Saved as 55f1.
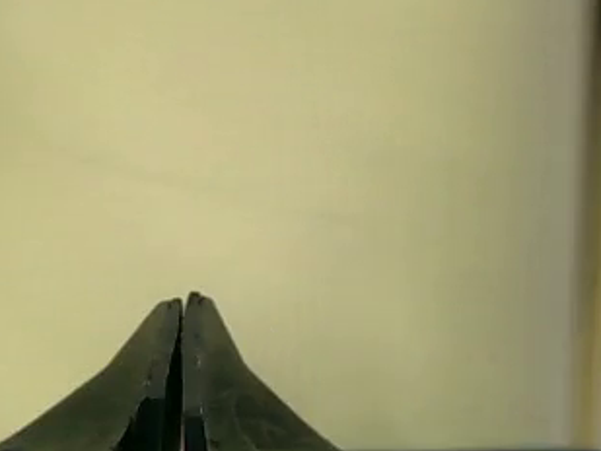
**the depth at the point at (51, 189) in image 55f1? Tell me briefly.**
The point at (51, 189) in image 55f1 sits about 10.5 inches away.

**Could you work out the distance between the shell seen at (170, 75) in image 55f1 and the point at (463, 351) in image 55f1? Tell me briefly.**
Straight line: 5.3 inches.

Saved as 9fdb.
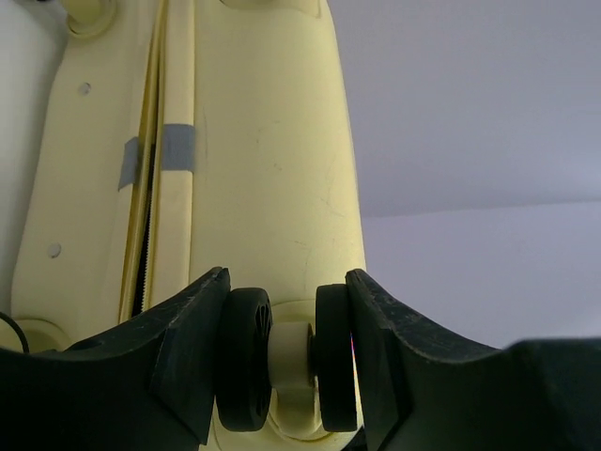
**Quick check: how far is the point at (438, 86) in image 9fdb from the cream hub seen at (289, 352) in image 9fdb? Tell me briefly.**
I'd say 23.4 inches.

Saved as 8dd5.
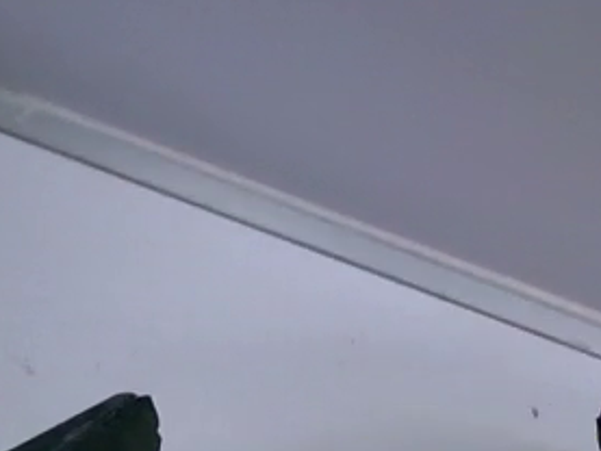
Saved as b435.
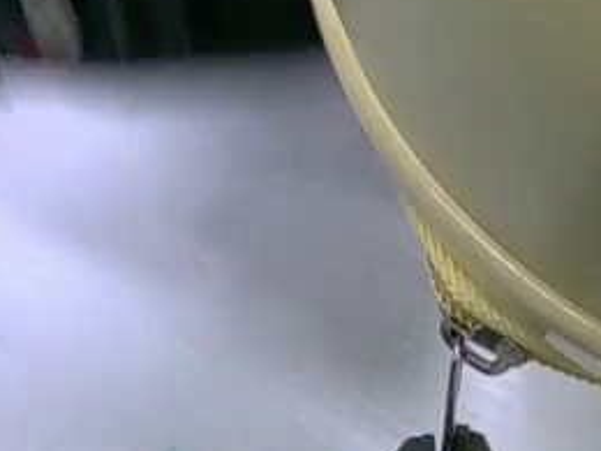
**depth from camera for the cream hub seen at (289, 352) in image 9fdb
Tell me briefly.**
About 5.4 inches from the camera.

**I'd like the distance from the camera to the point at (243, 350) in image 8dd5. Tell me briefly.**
It's about 20.1 inches away.

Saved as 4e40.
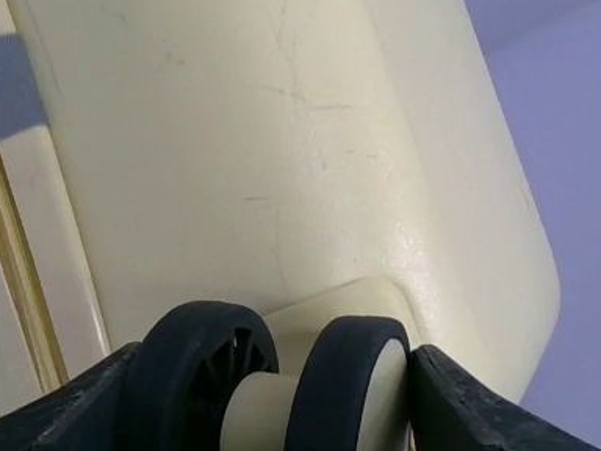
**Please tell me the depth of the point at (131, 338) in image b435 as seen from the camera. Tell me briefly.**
10.7 inches, roughly.

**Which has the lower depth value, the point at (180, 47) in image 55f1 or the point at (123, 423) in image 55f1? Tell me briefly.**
Closer: the point at (123, 423) in image 55f1

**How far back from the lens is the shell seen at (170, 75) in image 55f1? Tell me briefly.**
10.5 inches.

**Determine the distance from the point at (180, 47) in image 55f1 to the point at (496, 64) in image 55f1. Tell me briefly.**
Straight line: 4.2 inches.

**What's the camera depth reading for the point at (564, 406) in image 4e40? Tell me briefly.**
I'd estimate 29.8 inches.

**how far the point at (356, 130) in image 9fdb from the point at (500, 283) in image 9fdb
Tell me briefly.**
Roughly 21.9 inches in a straight line.

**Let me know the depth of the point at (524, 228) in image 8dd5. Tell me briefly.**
That's 20.5 inches.

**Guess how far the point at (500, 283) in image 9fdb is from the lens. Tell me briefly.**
36.6 inches or so.

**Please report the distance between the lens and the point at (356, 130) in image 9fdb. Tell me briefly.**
It's roughly 28.4 inches from the lens.

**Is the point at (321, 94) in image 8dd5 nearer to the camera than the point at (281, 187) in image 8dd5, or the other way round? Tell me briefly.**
The point at (321, 94) in image 8dd5, I think.

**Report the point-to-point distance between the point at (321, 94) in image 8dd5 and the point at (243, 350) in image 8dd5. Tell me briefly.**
Somewhere around 6.2 inches.

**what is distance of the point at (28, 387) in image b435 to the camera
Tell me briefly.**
Close to 11.0 inches.

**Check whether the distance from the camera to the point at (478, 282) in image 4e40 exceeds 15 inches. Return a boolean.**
false

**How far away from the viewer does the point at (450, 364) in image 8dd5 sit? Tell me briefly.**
Around 20.8 inches.

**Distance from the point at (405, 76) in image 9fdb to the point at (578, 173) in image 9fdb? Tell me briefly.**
Best guess: 21.6 inches.

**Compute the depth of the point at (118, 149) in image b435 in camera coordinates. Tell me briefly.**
About 11.6 inches.

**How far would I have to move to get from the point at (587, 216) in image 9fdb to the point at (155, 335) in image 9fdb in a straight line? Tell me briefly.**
Looks like 45.4 inches.

